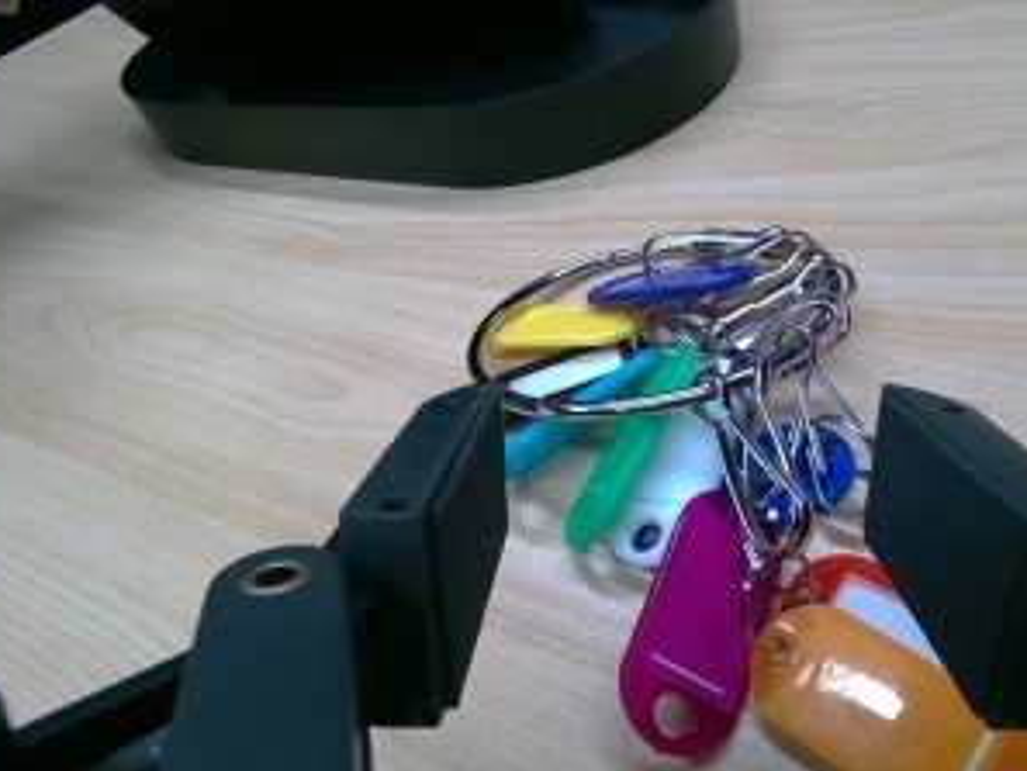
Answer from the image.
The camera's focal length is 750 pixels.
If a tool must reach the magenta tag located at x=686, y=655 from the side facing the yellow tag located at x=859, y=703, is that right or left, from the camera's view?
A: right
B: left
A
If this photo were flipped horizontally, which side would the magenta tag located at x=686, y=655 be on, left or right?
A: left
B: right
A
